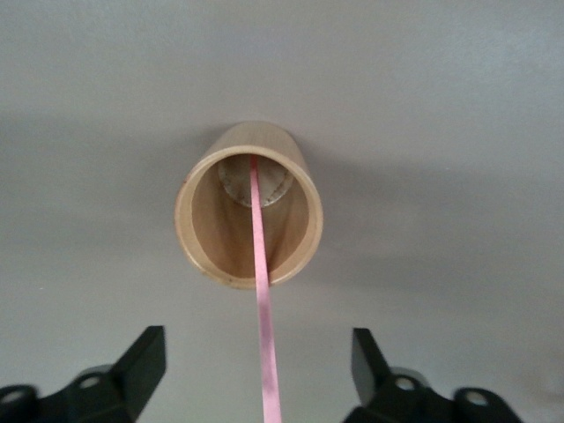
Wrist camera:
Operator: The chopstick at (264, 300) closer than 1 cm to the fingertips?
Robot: no
